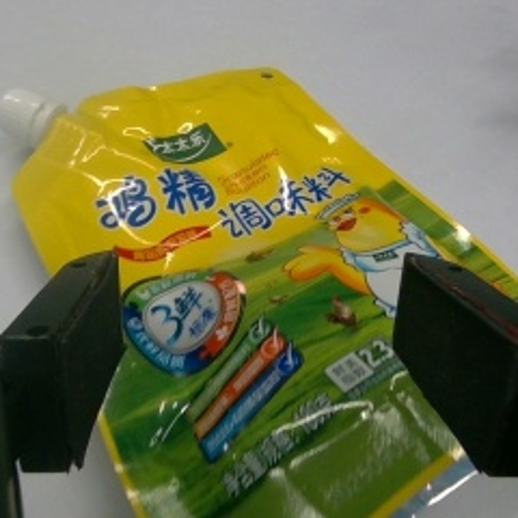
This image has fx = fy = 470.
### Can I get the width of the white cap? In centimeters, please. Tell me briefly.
2.2cm

